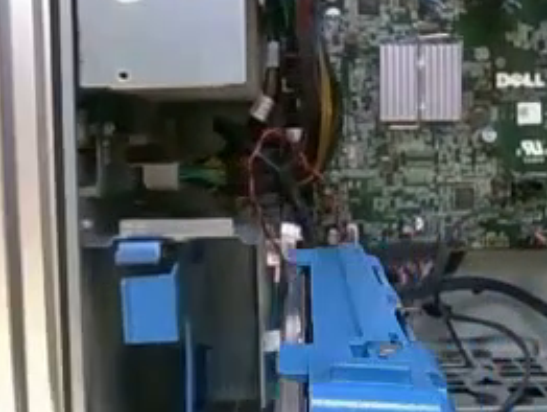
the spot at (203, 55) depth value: 12 inches.
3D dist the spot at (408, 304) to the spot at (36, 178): 9 inches.
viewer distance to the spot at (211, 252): 15 inches.
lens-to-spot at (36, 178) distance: 19 inches.
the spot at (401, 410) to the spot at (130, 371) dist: 12 inches.
